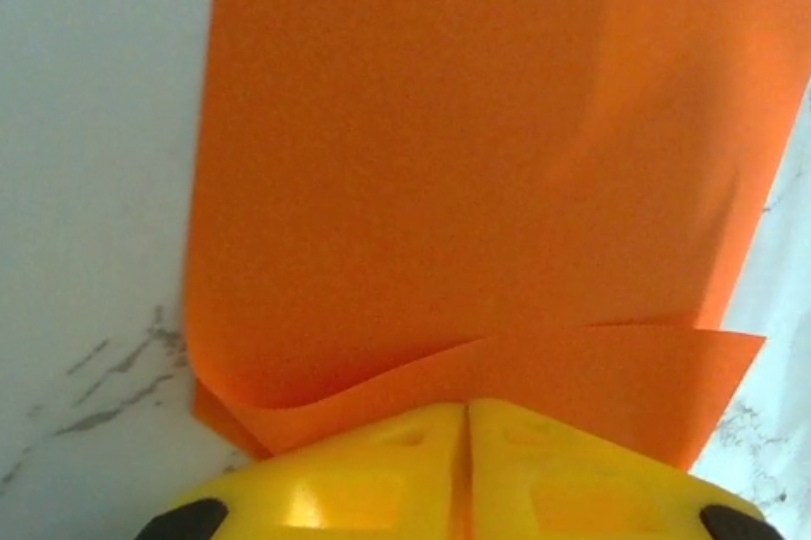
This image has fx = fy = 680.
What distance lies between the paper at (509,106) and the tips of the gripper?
It's 4.7cm.

